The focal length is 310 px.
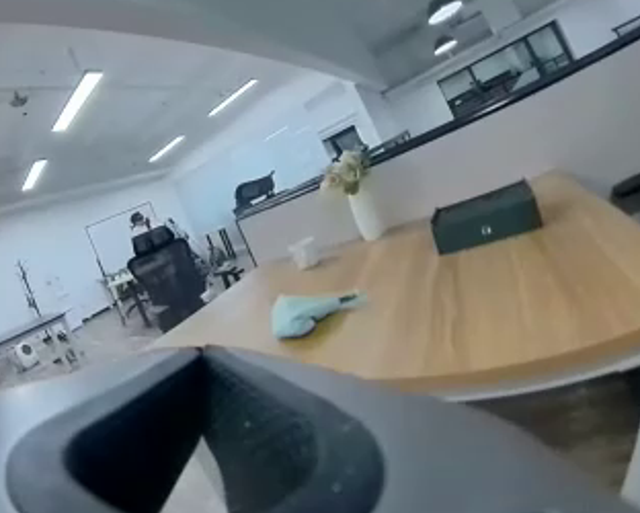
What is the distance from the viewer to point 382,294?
28.12 inches

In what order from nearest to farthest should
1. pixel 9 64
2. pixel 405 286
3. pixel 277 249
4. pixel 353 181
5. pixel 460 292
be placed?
pixel 460 292, pixel 405 286, pixel 353 181, pixel 277 249, pixel 9 64

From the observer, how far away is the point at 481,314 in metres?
0.503

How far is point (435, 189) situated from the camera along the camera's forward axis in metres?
1.075

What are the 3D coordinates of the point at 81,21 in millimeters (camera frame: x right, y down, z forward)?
(-986, -1040, 831)

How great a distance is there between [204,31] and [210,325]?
5.713ft

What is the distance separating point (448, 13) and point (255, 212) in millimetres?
3984

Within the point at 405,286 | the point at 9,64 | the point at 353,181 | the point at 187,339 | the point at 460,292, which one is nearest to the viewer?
the point at 460,292

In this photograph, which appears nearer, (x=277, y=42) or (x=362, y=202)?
(x=362, y=202)

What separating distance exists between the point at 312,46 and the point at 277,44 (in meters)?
0.784

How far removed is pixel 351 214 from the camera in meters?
1.214

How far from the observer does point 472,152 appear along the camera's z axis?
0.991 meters

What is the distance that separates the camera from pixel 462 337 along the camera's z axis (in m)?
0.475

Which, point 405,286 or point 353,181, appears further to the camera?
point 353,181

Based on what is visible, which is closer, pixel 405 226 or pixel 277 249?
pixel 405 226

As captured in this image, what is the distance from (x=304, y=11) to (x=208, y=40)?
196.9 centimetres

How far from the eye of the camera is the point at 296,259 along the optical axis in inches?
43.40

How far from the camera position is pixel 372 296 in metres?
0.724

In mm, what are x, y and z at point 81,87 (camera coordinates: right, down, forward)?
(-2195, -1602, 2047)

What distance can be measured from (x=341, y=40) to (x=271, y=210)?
3816 mm

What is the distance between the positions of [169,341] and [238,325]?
0.234 m

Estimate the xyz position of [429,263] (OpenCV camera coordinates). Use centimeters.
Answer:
(25.6, 2.0, 76.4)

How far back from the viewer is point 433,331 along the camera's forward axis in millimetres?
520
